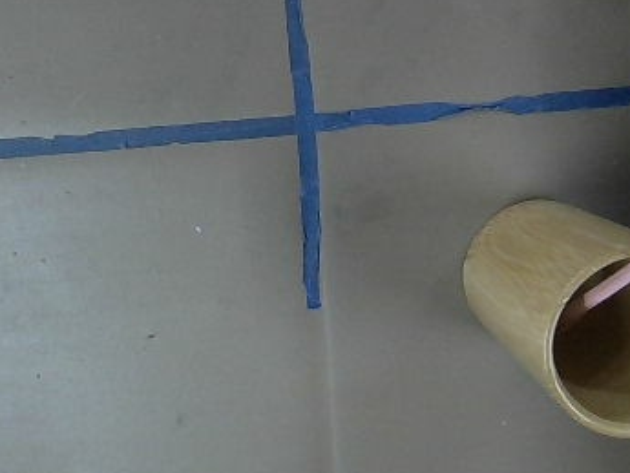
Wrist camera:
> Kindly provide the distance between pixel (614, 357) and pixel (517, 139). [centimeters] Number only.
12.3
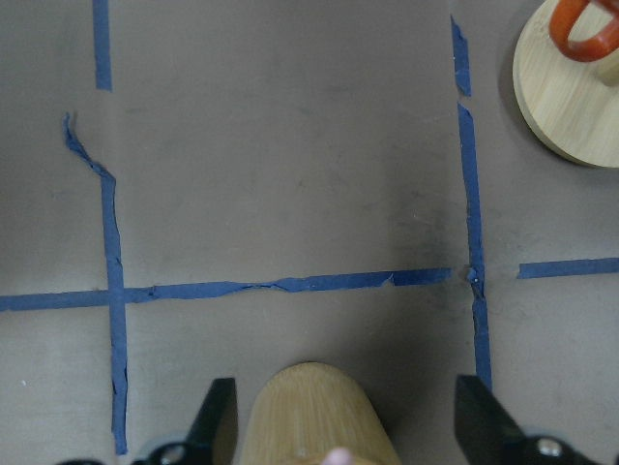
> Kindly provide the distance between pixel (372, 300) and pixel (136, 164). [centimeters] Number only.
17.8
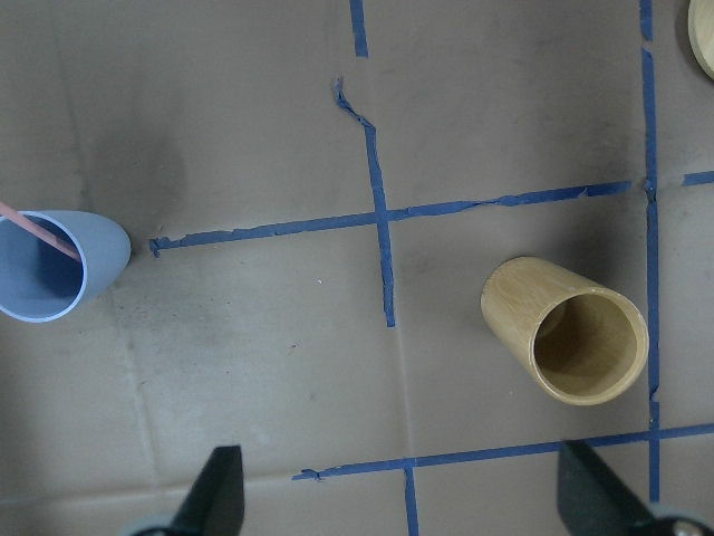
> Kindly provide the distance between pixel (486, 478) and pixel (21, 353). [centimeters] Number only.
45.6
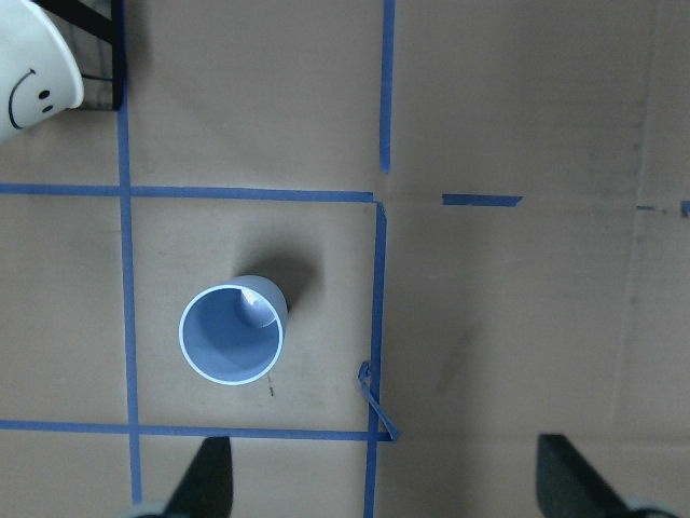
> Kindly provide the distance between pixel (582, 37) and pixel (624, 444). [centimeters] Number only.
39.4
